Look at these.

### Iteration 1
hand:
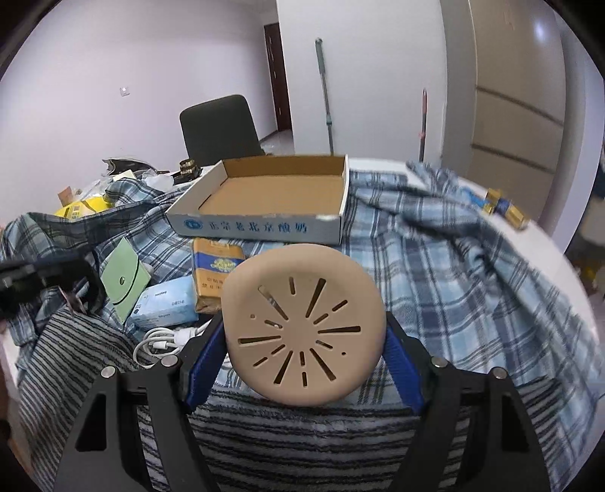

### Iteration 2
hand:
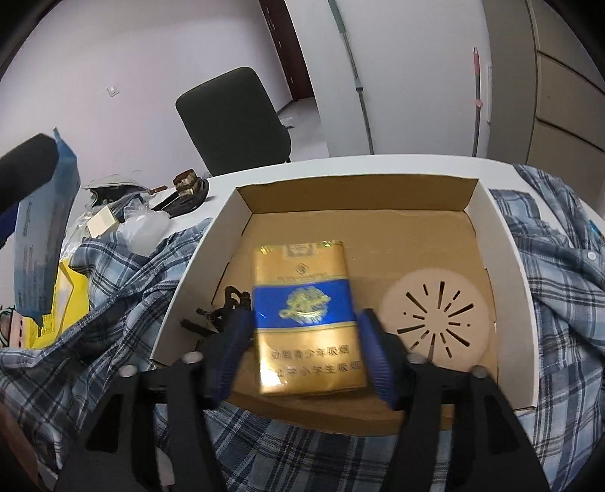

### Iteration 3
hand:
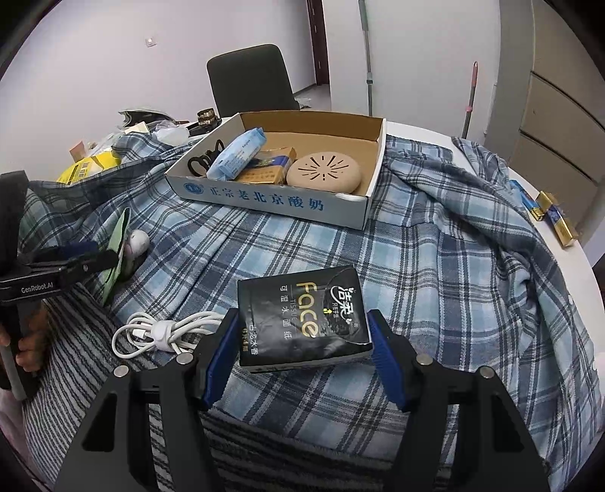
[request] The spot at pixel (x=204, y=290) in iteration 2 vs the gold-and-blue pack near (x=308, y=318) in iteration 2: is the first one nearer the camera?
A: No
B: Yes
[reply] A
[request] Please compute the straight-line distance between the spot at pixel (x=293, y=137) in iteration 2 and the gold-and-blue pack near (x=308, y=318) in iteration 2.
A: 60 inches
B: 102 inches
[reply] B
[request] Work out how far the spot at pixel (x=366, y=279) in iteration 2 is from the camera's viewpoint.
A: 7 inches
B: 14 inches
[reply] A
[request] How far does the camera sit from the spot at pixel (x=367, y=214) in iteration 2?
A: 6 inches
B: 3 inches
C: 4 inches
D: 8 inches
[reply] D
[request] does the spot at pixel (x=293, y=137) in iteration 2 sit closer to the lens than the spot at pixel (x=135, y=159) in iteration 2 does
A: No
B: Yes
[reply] A
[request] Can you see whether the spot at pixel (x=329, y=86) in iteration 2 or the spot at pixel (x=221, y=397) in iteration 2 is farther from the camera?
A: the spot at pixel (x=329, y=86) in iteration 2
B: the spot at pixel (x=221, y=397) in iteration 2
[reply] A
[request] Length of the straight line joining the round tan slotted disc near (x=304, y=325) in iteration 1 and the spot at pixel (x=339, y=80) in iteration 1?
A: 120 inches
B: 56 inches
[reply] B
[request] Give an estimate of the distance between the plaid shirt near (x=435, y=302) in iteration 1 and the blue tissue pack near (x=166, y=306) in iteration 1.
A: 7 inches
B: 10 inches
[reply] B
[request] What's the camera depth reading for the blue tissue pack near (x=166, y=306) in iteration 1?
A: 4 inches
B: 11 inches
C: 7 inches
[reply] C
